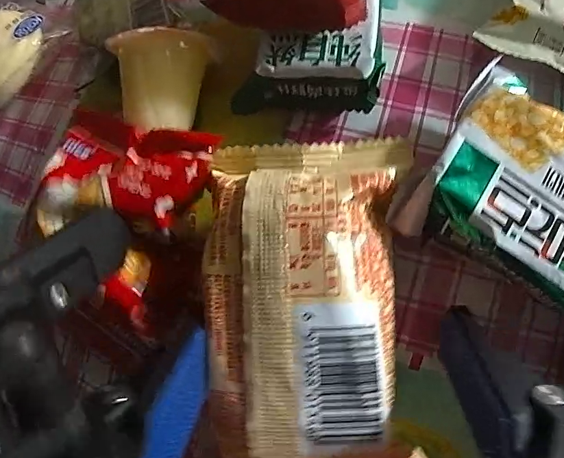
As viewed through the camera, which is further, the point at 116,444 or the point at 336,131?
the point at 336,131

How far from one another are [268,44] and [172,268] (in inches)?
3.17

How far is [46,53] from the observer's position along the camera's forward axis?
195mm

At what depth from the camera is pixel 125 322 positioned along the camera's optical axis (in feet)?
0.403

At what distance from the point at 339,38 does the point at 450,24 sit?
0.183ft

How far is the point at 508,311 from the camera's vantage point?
118 millimetres

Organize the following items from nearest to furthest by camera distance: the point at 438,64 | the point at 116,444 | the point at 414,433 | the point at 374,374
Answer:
the point at 116,444 < the point at 374,374 < the point at 414,433 < the point at 438,64

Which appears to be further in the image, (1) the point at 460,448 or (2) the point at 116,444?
(1) the point at 460,448

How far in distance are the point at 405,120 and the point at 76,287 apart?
0.387 ft

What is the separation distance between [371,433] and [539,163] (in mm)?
86

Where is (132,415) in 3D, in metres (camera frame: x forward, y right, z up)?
(0.077, -0.031, -0.038)

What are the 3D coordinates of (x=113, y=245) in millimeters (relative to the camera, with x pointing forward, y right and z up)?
(110, -47, -5)

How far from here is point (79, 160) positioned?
0.126 meters

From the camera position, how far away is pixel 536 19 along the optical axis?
0.121 m

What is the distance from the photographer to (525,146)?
0.102 m

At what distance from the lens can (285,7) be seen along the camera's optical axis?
0.119 metres

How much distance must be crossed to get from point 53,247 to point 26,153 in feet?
0.431

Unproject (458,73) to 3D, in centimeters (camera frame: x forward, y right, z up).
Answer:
(14.0, 6.5, 5.8)

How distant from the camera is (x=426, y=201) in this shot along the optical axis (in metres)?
0.107

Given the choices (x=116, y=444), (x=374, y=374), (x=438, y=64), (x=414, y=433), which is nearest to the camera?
(x=116, y=444)

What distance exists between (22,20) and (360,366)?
234 mm

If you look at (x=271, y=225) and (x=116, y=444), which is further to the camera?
(x=271, y=225)

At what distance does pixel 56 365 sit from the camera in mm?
61
